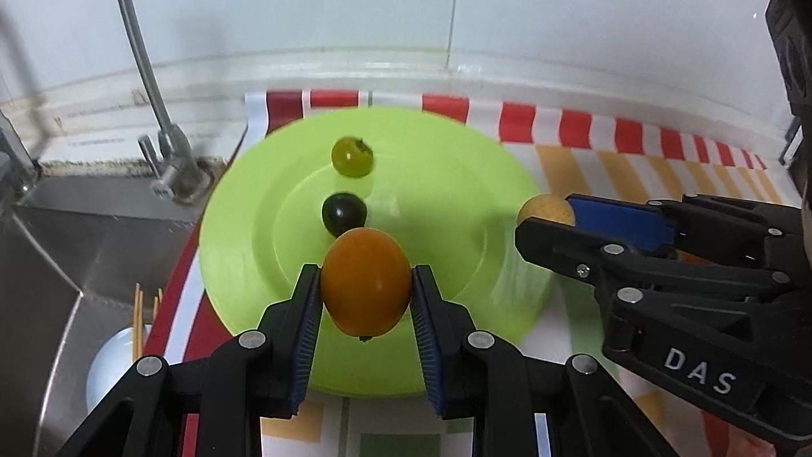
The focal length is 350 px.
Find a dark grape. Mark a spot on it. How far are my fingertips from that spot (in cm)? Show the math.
Where the fingertips would meet: pixel (365, 276), depth ≈ 13.1 cm
Dark grape: pixel (344, 213), depth ≈ 20.1 cm
Ahead = object depth - fingertip depth = 20.1 - 13.1 = 7.0 cm
Right of the fingertips ≈ -1.2 cm
Down from the fingertips ≈ -1.9 cm
Straight-line distance = √(ahead² + right² + down²) = √(7.0² + (-1.2)² + (-1.9)²) = 7.4 cm
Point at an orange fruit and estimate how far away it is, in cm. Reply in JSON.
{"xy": [366, 289], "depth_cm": 10.2}
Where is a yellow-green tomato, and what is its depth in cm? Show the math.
Location: (351, 157)
Opposite edges: (331, 155), (374, 159)
Size in pixels = √((374 - 331)² + (159 - 155)²) = 43 px
Actual size ≈ 3.0 cm
Distance from the camera = focal length · actual size / size in pixels = 350 · 3.0 / 43 = 24.4 cm
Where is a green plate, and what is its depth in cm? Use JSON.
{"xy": [443, 254], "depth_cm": 20.4}
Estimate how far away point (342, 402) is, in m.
0.147
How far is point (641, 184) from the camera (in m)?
0.251
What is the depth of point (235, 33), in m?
0.274
